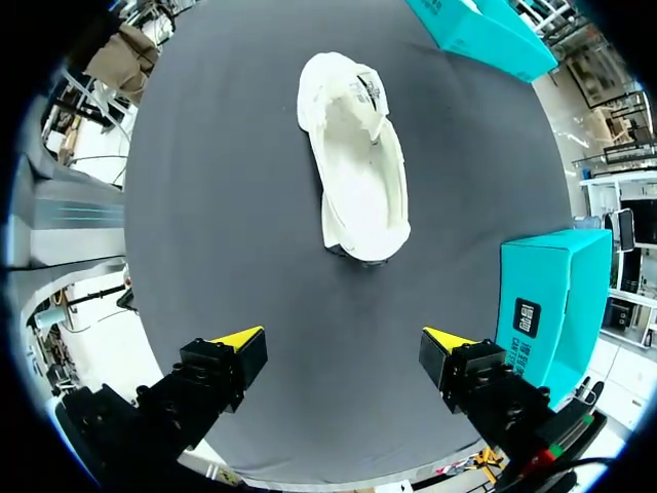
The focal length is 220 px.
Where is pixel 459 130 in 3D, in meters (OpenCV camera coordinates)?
(0.182, -0.193, 0.268)

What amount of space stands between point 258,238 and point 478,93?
461mm

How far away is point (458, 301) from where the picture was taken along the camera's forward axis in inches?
11.36

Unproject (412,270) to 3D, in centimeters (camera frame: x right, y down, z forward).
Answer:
(9.0, 2.4, 27.9)

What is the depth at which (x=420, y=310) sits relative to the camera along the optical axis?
0.935ft

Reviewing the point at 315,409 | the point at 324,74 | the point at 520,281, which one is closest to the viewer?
the point at 324,74

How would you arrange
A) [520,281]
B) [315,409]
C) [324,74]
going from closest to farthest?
[324,74]
[520,281]
[315,409]

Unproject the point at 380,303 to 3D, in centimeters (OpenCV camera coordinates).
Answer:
(4.8, 6.8, 28.0)

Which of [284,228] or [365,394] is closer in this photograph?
[284,228]

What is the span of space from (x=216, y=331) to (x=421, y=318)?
0.306 meters

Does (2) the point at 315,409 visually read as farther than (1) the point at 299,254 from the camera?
Yes

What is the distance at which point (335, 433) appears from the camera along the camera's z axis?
0.977 ft

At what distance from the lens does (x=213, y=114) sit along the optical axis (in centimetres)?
24.1

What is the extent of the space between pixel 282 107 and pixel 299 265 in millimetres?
227

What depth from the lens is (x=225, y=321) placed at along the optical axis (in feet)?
0.882

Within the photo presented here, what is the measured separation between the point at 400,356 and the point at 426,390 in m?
0.102

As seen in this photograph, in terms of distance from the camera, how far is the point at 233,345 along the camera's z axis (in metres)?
0.083

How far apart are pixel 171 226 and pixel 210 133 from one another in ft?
0.508

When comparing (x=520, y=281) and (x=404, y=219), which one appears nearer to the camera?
(x=404, y=219)

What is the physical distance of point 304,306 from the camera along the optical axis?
274 mm

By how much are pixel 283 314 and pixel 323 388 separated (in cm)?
13.8

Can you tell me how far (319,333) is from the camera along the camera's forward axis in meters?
0.278

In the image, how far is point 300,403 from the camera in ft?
0.942
